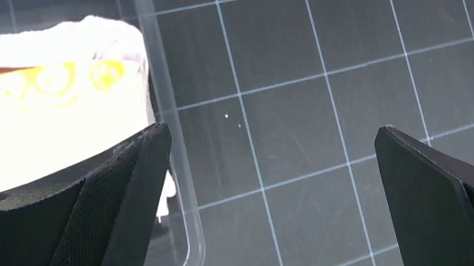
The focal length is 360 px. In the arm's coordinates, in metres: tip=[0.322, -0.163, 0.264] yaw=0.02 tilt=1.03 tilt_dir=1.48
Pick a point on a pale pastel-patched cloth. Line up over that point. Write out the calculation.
Pale pastel-patched cloth: pixel (23, 138)
Where the gripper would land: (234, 139)
Error right in the image: about -0.178 m
Error up in the image: about 0.001 m
Image right, in the arm's axes = (cos(yaw), sin(yaw)) = (cos(0.02), sin(0.02)) = (1.000, 0.020)
Image up, in the arm's axes = (-sin(yaw), cos(yaw)) = (-0.020, 1.000)
Move = error right * image right + error up * image up = -0.178 * (1.000, 0.020) + 0.001 * (-0.020, 1.000) = (-0.178, -0.003) m
New position = tip + move = (0.322, -0.163) + (-0.178, -0.003) = (0.144, -0.166) m
Length of the move = sqrt((-0.178)^2 + (-0.003)^2) = 0.178 m
Lined up to begin with (within 0.02 m)? 0.178 >= 0.02, so no
